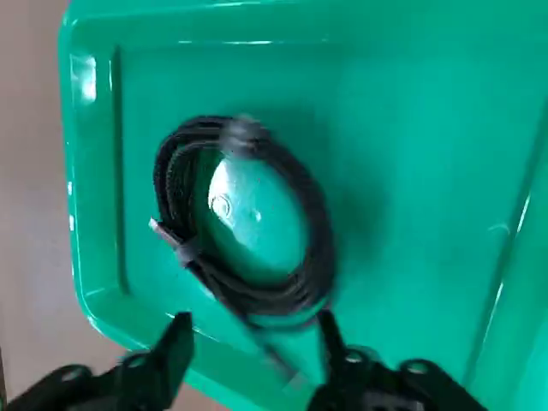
Q1. How far am I from the coil at (312,223), measured at the fingertips, in centimetres?
A1. Estimated at 5.7 cm.

